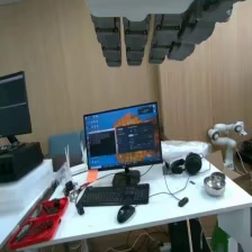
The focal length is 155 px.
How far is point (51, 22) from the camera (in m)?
2.464
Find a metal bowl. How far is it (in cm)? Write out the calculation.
Position in the image: (215, 184)
Opposite edges: (204, 186), (224, 186)
Size in pixels = 224 − 204 = 20 px
Real size ≈ 10.3 cm
Distance = focal length × real size / size in pixels = 155 × 10.3 / 20 = 79.8 cm
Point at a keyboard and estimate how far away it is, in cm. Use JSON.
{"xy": [114, 195], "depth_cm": 95.4}
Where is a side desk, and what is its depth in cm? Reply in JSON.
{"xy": [157, 211], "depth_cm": 79.1}
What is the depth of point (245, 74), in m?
2.535
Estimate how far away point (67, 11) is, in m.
2.456
